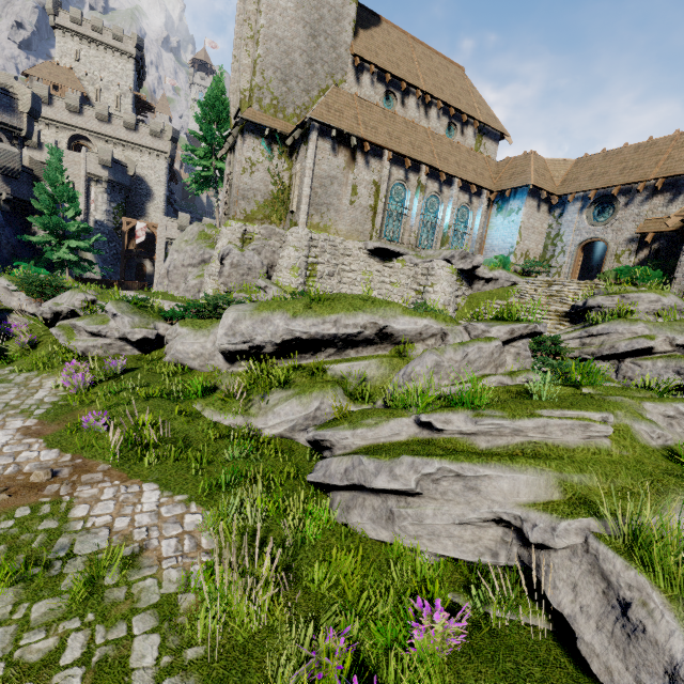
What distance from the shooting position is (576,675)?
3611mm

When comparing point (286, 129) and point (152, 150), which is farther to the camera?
point (152, 150)

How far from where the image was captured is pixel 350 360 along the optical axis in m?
10.1

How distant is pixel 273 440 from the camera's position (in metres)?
8.08

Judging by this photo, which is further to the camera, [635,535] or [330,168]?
[330,168]

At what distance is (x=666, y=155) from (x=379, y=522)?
27.0m

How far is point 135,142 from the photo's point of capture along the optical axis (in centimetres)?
4612

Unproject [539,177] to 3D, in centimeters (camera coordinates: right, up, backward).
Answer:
(1378, 1147, -2391)

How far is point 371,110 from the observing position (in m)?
21.6

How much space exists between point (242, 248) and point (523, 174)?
66.2ft

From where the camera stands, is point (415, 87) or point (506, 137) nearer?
point (415, 87)

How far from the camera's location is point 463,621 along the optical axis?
4.21m

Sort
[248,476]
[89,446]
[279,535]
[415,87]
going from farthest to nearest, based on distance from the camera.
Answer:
[415,87], [89,446], [248,476], [279,535]

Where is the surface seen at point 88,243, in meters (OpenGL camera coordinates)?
(-18.67, 7.27, -25.16)

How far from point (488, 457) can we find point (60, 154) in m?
33.2

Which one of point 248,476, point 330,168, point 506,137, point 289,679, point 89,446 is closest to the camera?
point 289,679

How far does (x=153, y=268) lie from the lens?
50.2 metres

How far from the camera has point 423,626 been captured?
3.92 metres

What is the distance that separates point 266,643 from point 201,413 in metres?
6.09

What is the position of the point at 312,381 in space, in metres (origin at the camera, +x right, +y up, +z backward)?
(-0.83, -1.10, -9.64)

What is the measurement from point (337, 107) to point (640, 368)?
19771 mm

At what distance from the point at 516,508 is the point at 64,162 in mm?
55557

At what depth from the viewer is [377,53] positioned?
76.2 ft
